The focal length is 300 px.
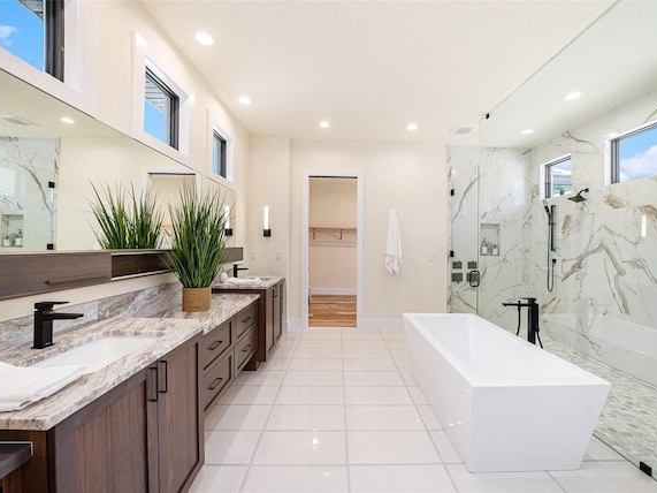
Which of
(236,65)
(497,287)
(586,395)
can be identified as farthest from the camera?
(497,287)

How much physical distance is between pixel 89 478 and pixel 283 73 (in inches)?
117

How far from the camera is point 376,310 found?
453 cm

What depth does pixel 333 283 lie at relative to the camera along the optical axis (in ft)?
23.9

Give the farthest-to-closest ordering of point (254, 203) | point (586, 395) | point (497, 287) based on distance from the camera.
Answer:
1. point (254, 203)
2. point (497, 287)
3. point (586, 395)

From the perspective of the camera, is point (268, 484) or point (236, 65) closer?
point (268, 484)

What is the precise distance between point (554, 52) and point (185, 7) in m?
2.77

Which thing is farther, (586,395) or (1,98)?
(586,395)

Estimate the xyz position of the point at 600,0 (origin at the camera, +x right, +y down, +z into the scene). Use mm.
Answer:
(1724, -1556, 1843)

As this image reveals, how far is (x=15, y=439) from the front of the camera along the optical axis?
2.49 feet

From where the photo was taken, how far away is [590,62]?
2.21 m

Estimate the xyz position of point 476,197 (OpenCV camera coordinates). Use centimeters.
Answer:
(213, -70, 422)

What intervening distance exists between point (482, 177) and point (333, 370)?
9.34 feet

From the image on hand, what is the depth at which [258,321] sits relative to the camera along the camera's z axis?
2.96 meters

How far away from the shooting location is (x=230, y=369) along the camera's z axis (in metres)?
2.28

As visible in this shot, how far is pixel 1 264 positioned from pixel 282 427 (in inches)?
68.4

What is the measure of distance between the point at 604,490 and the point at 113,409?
2.31m

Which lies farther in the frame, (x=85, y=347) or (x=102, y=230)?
(x=102, y=230)

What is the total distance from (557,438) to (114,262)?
266 cm

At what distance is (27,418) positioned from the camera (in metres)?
0.76

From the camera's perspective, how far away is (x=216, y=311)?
2152mm

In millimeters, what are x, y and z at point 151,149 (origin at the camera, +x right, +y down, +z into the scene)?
(-1199, -661, 2108)

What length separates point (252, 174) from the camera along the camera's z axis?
4.40 metres
